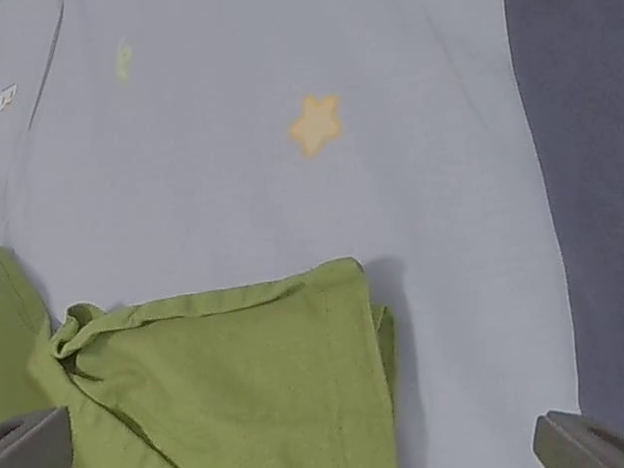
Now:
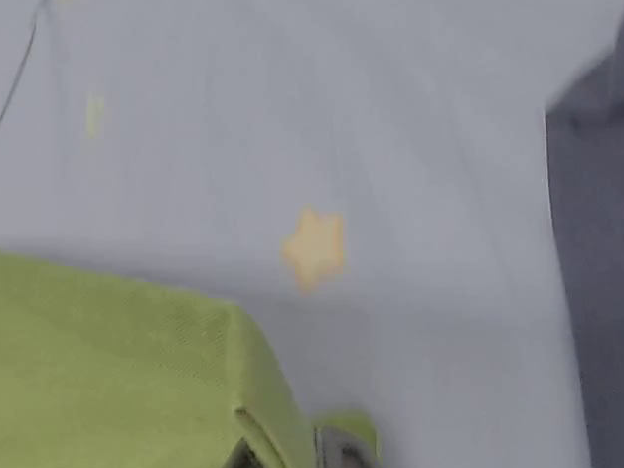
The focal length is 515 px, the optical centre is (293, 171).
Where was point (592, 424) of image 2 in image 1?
[561, 228]
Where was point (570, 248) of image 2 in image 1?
[529, 86]
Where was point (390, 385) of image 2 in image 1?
[385, 223]
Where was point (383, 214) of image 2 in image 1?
[369, 87]
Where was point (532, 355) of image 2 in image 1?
[503, 178]
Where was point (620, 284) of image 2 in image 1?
[575, 108]
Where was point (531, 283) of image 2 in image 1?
[497, 120]
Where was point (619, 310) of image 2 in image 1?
[576, 129]
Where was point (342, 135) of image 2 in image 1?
[331, 32]
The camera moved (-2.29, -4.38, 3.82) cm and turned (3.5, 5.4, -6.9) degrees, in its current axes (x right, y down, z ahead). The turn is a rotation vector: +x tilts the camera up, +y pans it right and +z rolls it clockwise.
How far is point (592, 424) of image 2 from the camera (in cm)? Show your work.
Match in image 1: (561, 228)
Lens distortion: too large to triangulate
Estimated depth ≈ 15.4 cm
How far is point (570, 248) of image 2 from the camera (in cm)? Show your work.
Match in image 1: (529, 86)
Lens distortion: too large to triangulate
Estimated depth ≈ 19.0 cm
